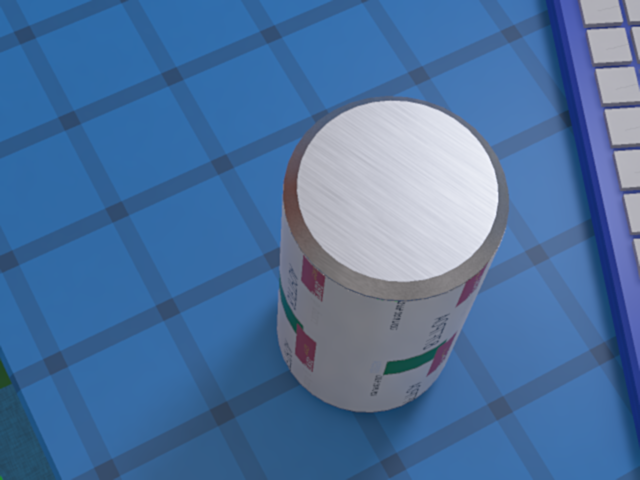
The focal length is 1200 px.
1. Estimate how far the point at (308, 50) lies from the can at (384, 248) in the physical scene. Answer in a sentence.
A string stretched from the can at (384, 248) to the point at (308, 50) would measure 18.9 centimetres.
2. Distance of the point at (369, 140) from the lens? Answer in a sentence.
The point at (369, 140) appears at a camera distance of 35.1 centimetres.
3. From the viewpoint of this shot, is the point at (413, 200) under 22 centimetres away?
No.
4. Is the point at (338, 158) nearer to the point the photo was taken from than the point at (308, 50)?
Yes.
5. Report the depth value at the can at (384, 248). Answer in a sentence.
The z-distance from the camera to the can at (384, 248) is 33.7 centimetres.
